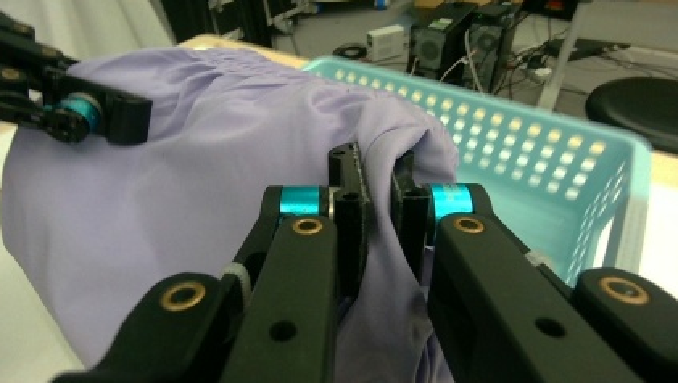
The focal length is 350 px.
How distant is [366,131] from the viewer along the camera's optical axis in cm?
11.3

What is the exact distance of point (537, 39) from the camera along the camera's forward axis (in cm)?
203.4

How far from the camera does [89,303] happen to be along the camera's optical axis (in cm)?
13.2

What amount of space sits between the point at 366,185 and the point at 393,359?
45 millimetres

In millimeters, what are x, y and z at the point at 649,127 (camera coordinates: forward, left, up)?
(746, -668, 137)

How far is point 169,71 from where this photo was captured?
17.4 cm

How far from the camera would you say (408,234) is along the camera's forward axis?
0.089 metres

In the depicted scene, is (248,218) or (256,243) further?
(248,218)

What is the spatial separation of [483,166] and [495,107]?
0.195 feet

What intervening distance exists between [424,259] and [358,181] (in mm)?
27

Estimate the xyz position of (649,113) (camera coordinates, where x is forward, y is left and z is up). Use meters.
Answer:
(0.776, -0.696, 0.175)

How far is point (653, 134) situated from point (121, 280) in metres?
0.983

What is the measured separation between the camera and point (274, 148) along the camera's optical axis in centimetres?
13.0

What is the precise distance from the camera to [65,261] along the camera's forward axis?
5.43 inches

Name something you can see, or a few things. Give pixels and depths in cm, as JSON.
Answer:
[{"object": "cloth", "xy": [200, 160], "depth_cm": 14.0}, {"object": "basket", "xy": [554, 168], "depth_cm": 28.4}]

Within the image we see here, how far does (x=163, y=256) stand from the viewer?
138 mm

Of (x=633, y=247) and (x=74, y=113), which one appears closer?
(x=74, y=113)

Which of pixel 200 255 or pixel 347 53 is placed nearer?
pixel 200 255
